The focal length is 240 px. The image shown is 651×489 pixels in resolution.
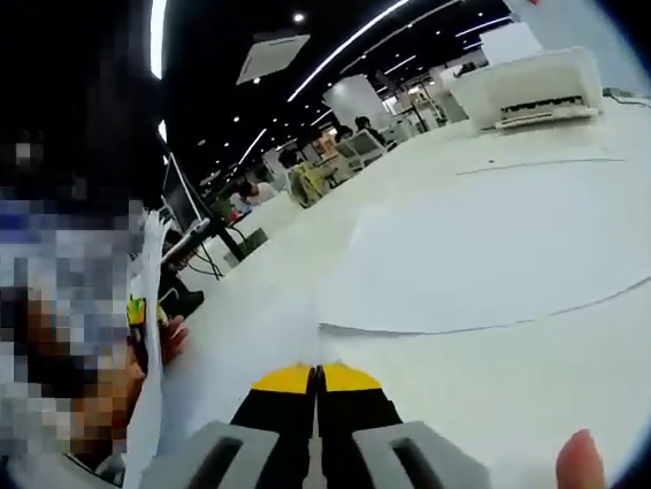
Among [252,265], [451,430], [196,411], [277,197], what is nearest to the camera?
[451,430]

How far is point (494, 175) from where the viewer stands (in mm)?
247

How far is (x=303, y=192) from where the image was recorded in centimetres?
257.4

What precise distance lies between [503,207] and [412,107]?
341.9 centimetres

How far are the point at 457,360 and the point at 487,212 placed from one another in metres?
0.16

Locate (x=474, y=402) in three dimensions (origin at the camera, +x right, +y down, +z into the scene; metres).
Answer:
(0.069, 0.070, 0.077)

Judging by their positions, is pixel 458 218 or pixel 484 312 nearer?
pixel 484 312

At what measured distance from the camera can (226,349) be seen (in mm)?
238

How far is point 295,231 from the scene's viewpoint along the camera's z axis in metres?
0.54

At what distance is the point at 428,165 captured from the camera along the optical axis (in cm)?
43.7

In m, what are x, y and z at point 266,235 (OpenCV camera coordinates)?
(-0.510, -0.082, 2.044)

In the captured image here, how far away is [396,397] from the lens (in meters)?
0.10

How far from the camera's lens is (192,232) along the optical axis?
0.63m

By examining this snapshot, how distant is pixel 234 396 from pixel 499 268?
22.6cm

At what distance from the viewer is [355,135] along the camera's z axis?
2742 mm

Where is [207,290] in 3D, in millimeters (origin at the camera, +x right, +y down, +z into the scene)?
(-285, 110, 529)

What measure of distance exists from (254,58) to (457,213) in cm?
333.7

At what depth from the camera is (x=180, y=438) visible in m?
0.13

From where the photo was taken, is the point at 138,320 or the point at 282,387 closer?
the point at 282,387

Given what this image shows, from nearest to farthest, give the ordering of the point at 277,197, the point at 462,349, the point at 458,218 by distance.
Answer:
the point at 462,349 → the point at 458,218 → the point at 277,197

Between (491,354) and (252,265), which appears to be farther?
(252,265)

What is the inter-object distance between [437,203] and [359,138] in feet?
9.25

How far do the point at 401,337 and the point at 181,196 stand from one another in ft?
2.62
